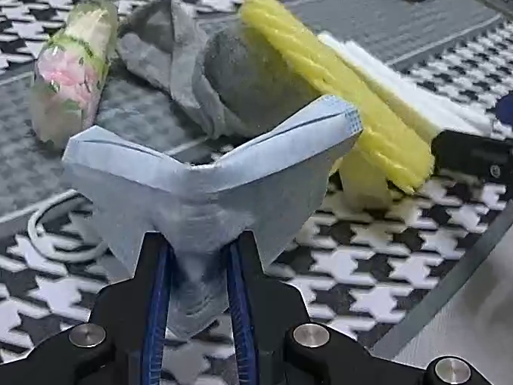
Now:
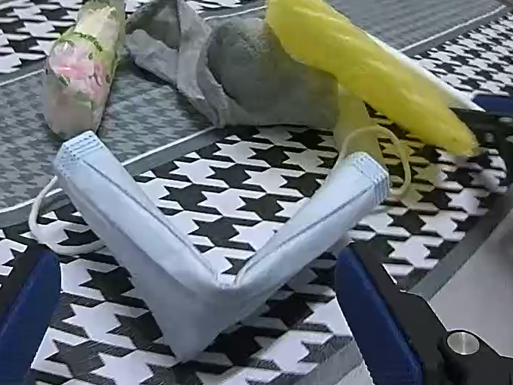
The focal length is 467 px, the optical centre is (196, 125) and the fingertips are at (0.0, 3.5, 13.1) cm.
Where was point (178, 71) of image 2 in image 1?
[171, 78]
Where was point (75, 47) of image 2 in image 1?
[65, 51]
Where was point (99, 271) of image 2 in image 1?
[89, 290]
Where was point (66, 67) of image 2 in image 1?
[56, 73]
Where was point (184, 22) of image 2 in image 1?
[179, 26]
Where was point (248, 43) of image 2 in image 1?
[247, 51]
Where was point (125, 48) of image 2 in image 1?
[116, 53]
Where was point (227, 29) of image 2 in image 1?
[225, 36]
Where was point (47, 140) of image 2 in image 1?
[34, 148]
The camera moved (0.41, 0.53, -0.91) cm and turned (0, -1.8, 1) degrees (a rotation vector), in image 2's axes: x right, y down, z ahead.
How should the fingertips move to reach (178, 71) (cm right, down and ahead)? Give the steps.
In image 1: (171, 78)
Lens distortion: small
With the camera's turn undone = (171, 78) rotated by (0, 1.8, -1) degrees = (185, 78)
Shift in x = 185 - 178 = 7 px, too small to triangulate
Estimated depth ≈ 27.0 cm
Right of the camera = (x - centre x) · depth / focal length = (178 - 196) · 27.0 / 467 = -1.0 cm
Down from the camera = (y - centre y) · depth / focal length = (71 - 125) · 27.0 / 467 = -3.1 cm
Offset = (right, down, depth) - fingertips = (-1.0, -3.1, 27.0) - (0.0, 3.5, 13.1) = (-1.0, -6.6, 13.9) cm
Would the fingertips close on that exact spot? no
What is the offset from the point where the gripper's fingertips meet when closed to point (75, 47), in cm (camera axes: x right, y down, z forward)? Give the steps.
In image 1: (65, 51)
Lens distortion: small
With the camera's turn undone = (65, 51) rotated by (0, 1.8, -1) degrees = (79, 54)
Shift in y = 54 - 47 = 7 px, too small to triangulate
Estimated depth ≈ 22.8 cm
Right of the camera ≈ -6.1 cm
Down from the camera ≈ -4.0 cm
Offset = (right, down, depth) - fingertips = (-6.1, -4.0, 22.8) - (0.0, 3.5, 13.1) = (-6.1, -7.5, 9.7) cm
Would the fingertips close on that exact spot? no
